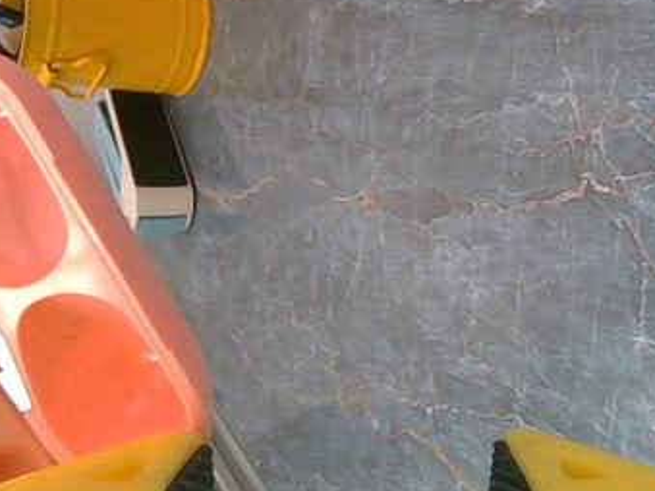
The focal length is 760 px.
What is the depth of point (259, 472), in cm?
43.3
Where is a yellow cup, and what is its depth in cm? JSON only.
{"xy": [114, 18], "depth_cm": 46.5}
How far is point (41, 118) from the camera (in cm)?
8.7
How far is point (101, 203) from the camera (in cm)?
9.1
